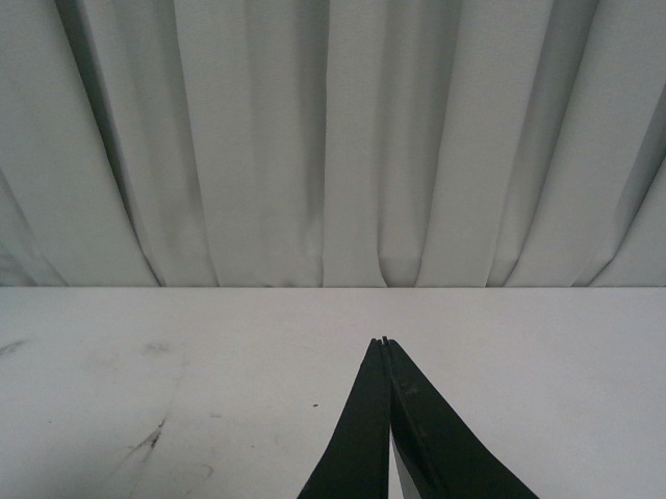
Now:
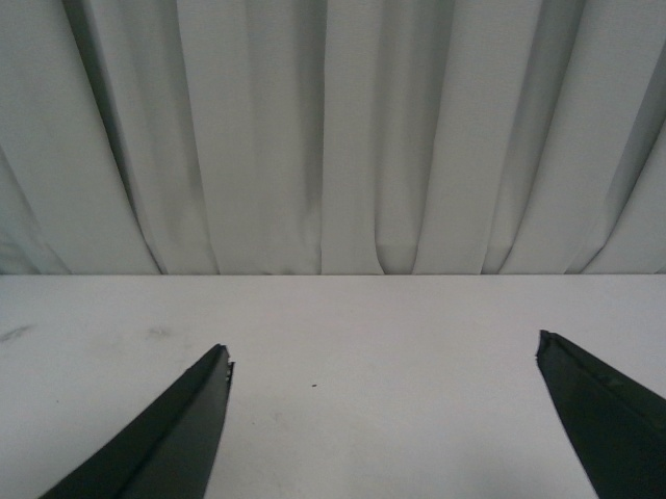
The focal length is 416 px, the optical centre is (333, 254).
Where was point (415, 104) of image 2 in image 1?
[420, 114]
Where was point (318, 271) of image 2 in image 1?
[320, 284]
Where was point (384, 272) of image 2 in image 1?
[387, 285]
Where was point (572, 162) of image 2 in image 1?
[581, 174]
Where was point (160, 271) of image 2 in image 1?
[159, 284]
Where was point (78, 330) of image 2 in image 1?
[73, 345]
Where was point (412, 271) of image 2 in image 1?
[416, 284]
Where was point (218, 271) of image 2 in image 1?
[217, 284]
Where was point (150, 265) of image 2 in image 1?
[148, 277]
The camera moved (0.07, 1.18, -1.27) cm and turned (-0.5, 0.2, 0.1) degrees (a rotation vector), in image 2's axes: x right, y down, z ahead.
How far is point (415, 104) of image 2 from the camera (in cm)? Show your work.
In image 1: (420, 114)
Lens distortion: small
Without the rotation = (420, 114) rotated by (0.5, -0.2, -0.1) degrees = (418, 110)
Disparity in y = 110 - 104 = 6 px, too small to triangulate
Depth by eye ~ 45.2 cm
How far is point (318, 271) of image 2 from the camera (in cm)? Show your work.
In image 1: (320, 284)
Lens distortion: small
Without the rotation = (320, 284) rotated by (0.5, -0.2, -0.1) degrees = (319, 280)
Disparity in y = 280 - 271 = 9 px, too small to triangulate
Depth by eye ~ 59.0 cm
